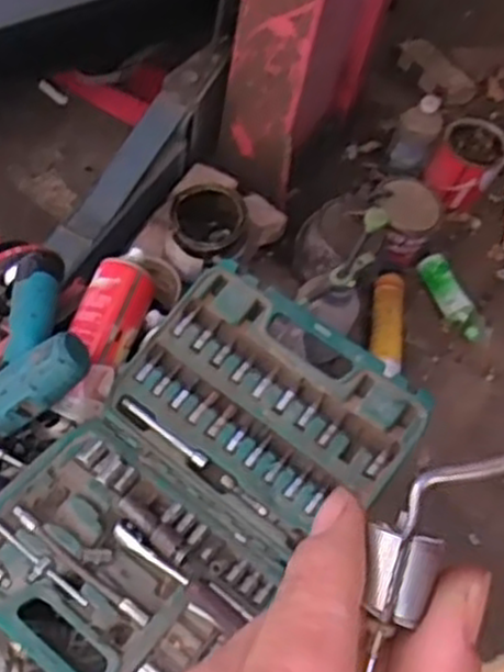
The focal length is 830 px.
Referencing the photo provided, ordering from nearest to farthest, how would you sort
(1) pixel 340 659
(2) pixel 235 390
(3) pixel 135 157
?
(1) pixel 340 659
(2) pixel 235 390
(3) pixel 135 157

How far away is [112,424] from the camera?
748 mm

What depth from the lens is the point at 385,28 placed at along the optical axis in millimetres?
2382

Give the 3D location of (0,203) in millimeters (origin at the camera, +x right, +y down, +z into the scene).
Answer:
(-554, -291, 1777)

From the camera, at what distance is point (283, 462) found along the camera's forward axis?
0.739 m

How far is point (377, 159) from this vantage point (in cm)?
190.4

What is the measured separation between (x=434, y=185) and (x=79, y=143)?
2.617ft

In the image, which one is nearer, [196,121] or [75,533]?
[75,533]

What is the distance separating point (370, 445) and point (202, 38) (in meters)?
1.346

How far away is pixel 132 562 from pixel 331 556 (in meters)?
0.572

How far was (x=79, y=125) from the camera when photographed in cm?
189.1

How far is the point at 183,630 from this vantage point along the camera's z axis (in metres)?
0.660

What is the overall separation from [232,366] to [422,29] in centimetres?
195.2

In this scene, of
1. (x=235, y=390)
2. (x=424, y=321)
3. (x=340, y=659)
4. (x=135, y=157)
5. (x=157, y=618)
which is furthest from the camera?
(x=424, y=321)

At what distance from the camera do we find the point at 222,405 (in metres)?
0.756

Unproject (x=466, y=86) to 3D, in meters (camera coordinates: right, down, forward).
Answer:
(0.527, -0.622, 2.163)

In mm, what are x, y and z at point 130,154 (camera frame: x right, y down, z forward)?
(-245, -362, 1644)

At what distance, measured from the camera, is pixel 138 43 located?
183.0 centimetres

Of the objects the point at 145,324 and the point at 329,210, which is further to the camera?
the point at 329,210

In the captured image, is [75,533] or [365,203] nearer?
[75,533]

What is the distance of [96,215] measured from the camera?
5.324 feet

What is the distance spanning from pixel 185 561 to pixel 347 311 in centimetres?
92.3

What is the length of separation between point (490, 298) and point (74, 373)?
52.87 inches
